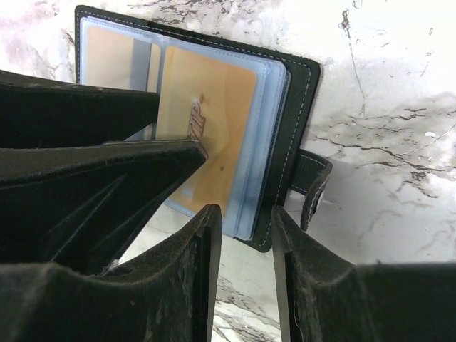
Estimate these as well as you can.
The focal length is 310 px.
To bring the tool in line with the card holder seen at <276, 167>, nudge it right.
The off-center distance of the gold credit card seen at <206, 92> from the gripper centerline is 1.8cm left.
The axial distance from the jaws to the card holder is 1.5cm.
